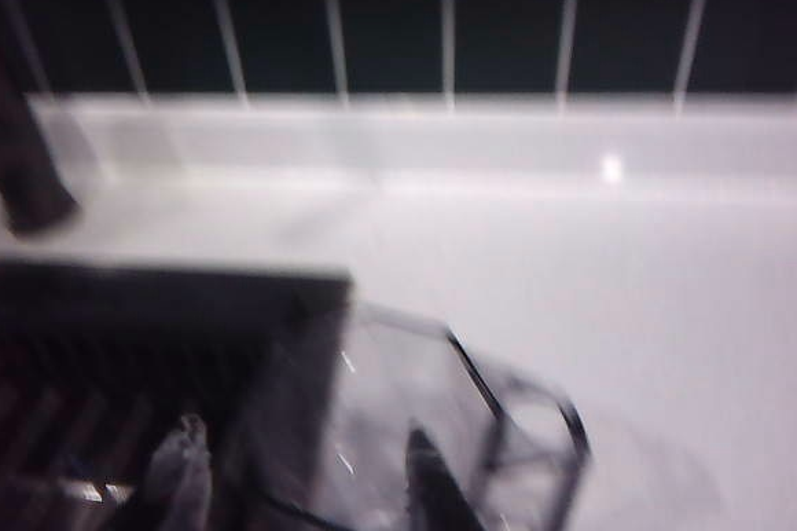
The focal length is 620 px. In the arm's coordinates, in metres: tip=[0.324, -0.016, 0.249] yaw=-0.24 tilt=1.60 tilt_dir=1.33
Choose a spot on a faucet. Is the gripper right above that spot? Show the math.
Faucet: pixel (0, 146)
Going straight down, the gripper lands: below the picture
Error right in the picture ≈ -0.234 m
Error up in the picture ≈ 0.293 m
Picture right, in the arm's axes = (cos(yaw), sin(yaw)) = (cos(-0.24), sin(-0.24)) = (0.971, -0.238)
Picture up, in the arm's axes = (-sin(yaw), cos(yaw)) = (0.238, 0.971)
Move = error right × picture right + error up × picture up = -0.234 × (0.971, -0.238) + 0.293 × (0.238, 0.971) = (-0.157, 0.340) m
New position = tip + move = (0.324, -0.016) + (-0.157, 0.340) = (0.167, 0.324) m
Length of the move = √((-0.157)² + 0.340²) = 0.374 m
Lined up (within 0.02 m)? 0.374 ≥ 0.02, so no
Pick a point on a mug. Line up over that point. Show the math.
Mug: pixel (385, 409)
Going straight down, the gripper lands: below the picture
Error right in the picture ≈ 0.005 m
Error up in the picture ≈ 0.153 m
Picture right, in the arm's axes = (cos(yaw), sin(yaw)) = (cos(-0.24), sin(-0.24)) = (0.971, -0.238)
Picture up, in the arm's axes = (-sin(yaw), cos(yaw)) = (0.238, 0.971)
Move = error right × picture right + error up × picture up = 0.005 × (0.971, -0.238) + 0.153 × (0.238, 0.971) = (0.041, 0.147) m
New position = tip + move = (0.324, -0.016) + (0.041, 0.147) = (0.365, 0.131) m
Length of the move = √(0.041² + 0.147²) = 0.153 m
Lined up to begin with (within 0.02 m)? 0.153 ≥ 0.02, so no
